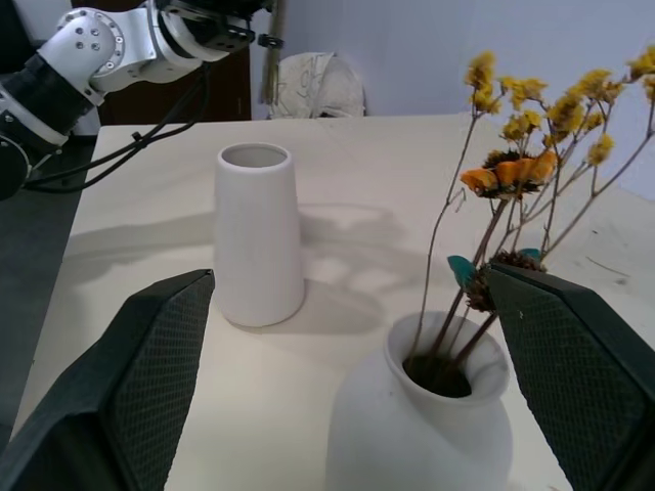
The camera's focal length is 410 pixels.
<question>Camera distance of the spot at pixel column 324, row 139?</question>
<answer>The depth is 733 millimetres.</answer>
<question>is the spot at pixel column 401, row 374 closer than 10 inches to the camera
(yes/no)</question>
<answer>yes</answer>
